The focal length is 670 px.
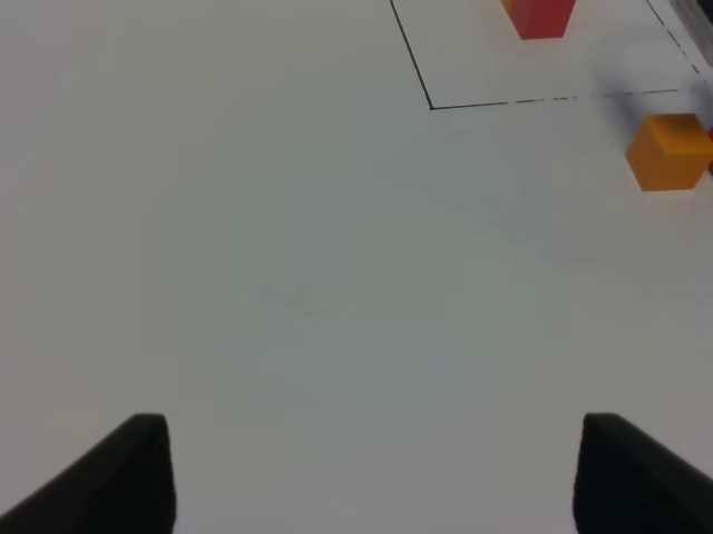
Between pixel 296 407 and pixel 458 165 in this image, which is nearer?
pixel 296 407

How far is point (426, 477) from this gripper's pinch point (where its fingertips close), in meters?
0.223

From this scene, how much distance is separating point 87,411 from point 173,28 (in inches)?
13.29

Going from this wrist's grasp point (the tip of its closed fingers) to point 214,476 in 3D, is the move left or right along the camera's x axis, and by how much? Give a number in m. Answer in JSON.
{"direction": "left", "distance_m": 0.075}

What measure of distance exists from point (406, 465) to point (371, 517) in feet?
0.102

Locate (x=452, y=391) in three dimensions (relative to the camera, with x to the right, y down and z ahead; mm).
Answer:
(49, 65, 364)

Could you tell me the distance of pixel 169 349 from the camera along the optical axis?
0.369 meters

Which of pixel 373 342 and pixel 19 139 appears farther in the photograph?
pixel 19 139

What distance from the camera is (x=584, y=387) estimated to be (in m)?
0.370

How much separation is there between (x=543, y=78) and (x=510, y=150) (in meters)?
0.093

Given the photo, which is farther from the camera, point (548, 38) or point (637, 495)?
point (548, 38)

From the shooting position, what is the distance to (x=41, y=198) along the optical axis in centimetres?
43.1

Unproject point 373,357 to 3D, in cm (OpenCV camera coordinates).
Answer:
(0.6, 4.8, 37.4)

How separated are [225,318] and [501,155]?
0.231m

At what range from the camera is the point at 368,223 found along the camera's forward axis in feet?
1.429

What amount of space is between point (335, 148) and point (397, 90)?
81 millimetres

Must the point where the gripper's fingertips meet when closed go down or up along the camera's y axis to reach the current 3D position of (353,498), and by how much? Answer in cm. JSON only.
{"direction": "down", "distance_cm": 7.9}

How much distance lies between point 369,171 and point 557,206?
5.08 inches

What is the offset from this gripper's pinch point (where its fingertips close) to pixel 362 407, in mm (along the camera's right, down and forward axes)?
(-3, 42, 231)

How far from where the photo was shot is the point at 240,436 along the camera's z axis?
34.1 cm

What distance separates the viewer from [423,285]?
0.407 metres

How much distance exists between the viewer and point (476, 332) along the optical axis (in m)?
0.388

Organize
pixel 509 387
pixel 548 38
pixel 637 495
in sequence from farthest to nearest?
pixel 548 38 > pixel 509 387 > pixel 637 495

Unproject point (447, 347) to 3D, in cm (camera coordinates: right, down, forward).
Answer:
(4.8, 4.3, 38.1)

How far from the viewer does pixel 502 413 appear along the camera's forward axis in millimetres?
358

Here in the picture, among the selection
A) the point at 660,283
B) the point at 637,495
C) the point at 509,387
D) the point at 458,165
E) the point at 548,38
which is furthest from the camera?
the point at 548,38

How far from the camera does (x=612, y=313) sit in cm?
40.3
